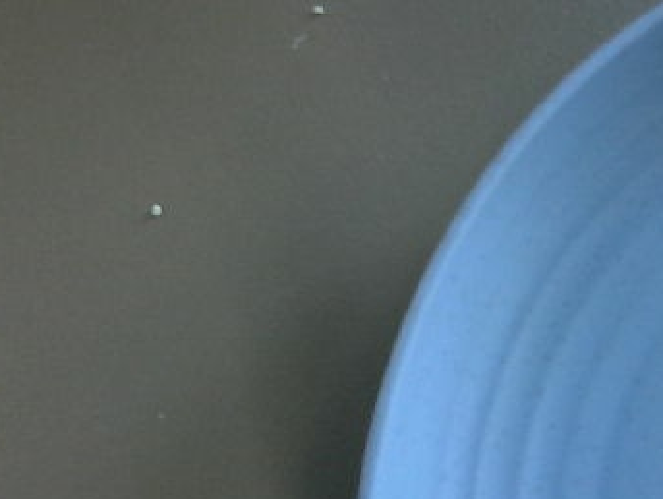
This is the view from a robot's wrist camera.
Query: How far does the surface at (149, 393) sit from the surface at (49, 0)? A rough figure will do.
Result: ~76 millimetres
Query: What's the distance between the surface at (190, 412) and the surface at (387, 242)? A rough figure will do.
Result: ~48 millimetres
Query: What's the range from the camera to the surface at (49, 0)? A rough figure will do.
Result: ~174 millimetres
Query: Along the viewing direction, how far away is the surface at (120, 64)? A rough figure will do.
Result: ~173 millimetres
